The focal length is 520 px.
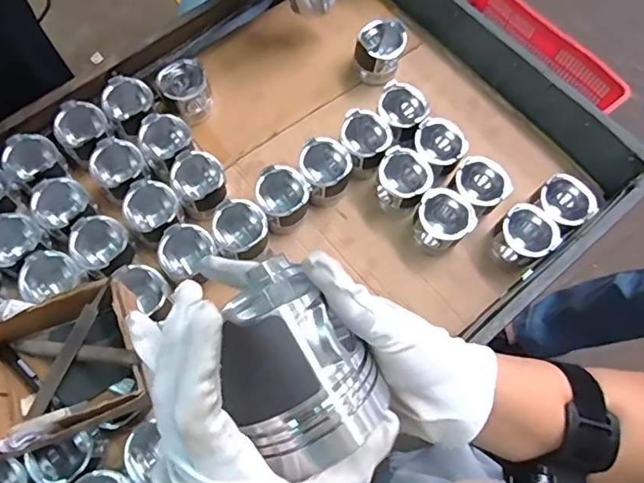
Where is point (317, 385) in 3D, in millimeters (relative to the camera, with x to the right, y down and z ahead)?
(-2, 66, 237)

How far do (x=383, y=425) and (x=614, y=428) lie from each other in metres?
0.149

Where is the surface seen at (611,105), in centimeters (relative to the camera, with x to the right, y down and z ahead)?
(96.4, -45.5, 175.7)

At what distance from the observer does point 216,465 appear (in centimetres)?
20.6

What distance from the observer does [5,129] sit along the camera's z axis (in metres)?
0.801

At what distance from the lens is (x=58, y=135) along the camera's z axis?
0.813 m

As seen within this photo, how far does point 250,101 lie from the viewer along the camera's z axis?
92.3 centimetres

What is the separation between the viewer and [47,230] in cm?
77.7

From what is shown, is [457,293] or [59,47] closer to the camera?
[457,293]

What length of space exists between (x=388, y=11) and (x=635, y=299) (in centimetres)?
71.7

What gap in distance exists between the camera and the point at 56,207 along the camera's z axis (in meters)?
0.823

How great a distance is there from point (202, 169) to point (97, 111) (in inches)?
7.90

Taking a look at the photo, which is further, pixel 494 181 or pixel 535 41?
pixel 535 41

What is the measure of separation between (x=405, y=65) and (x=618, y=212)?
1.489 feet

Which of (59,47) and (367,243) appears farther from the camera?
(59,47)

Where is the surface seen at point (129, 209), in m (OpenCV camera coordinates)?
(-0.294, -0.049, 0.775)

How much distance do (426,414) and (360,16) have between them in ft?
2.976

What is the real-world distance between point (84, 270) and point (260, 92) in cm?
43.2

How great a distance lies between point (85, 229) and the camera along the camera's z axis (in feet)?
2.484

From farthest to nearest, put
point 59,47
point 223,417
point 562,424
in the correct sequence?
point 59,47 > point 562,424 > point 223,417

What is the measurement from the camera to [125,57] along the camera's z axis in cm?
86.3

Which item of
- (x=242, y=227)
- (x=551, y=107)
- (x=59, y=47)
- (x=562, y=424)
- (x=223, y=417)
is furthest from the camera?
(x=59, y=47)

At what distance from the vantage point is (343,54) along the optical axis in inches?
37.99
